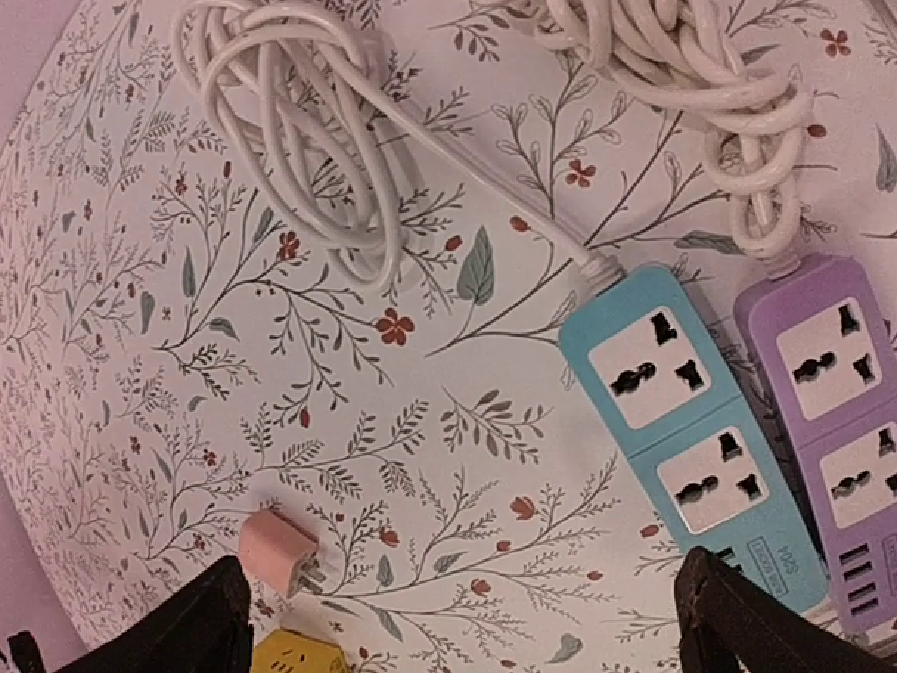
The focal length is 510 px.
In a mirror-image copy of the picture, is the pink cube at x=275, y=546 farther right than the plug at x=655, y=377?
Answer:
yes
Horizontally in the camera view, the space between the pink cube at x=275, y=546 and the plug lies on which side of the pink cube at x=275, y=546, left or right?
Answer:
right
